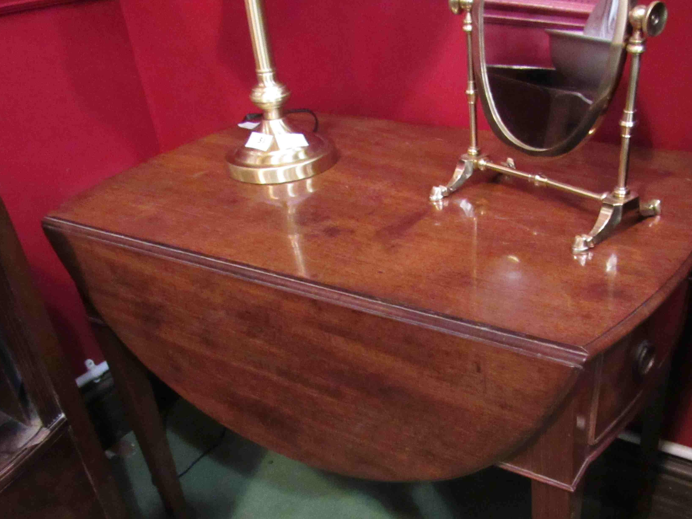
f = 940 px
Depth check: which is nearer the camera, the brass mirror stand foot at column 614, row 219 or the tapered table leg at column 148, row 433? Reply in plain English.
It's the brass mirror stand foot.
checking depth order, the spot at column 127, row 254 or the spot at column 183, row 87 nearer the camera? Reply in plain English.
The spot at column 127, row 254 sits closer.
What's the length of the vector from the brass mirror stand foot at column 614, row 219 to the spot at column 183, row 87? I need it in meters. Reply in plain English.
I'd say 1.03 m.
